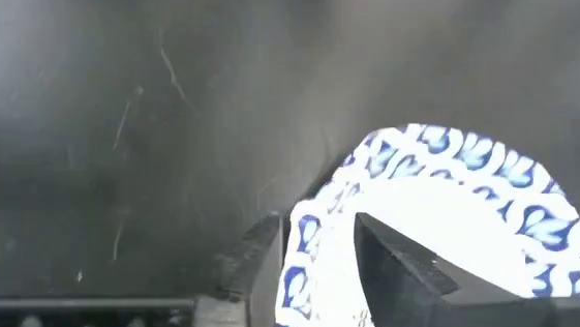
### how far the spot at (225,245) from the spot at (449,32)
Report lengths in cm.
Just about 23 cm.

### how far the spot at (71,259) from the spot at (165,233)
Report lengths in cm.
Just about 5 cm.

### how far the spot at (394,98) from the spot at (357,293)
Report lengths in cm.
Just about 13 cm.

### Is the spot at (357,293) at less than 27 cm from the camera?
Yes

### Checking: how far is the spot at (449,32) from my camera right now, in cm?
Close to 26 cm.

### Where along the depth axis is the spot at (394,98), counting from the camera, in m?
0.24 m, roughly.

